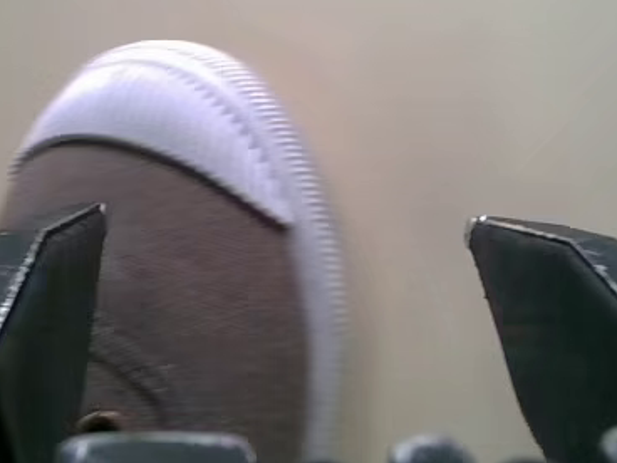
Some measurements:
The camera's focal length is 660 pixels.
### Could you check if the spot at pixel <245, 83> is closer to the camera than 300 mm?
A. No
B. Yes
B. Yes

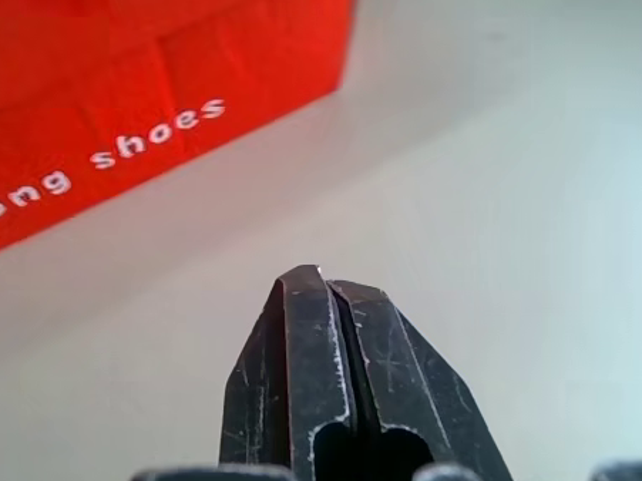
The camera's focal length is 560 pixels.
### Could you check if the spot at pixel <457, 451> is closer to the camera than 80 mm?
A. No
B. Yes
B. Yes

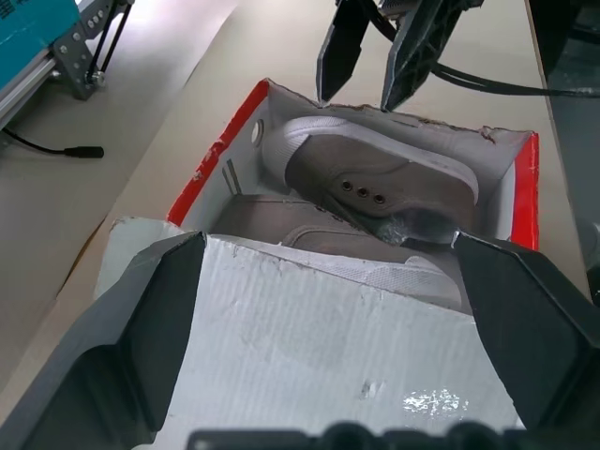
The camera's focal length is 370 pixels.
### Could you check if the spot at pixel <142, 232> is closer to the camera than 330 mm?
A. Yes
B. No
A. Yes

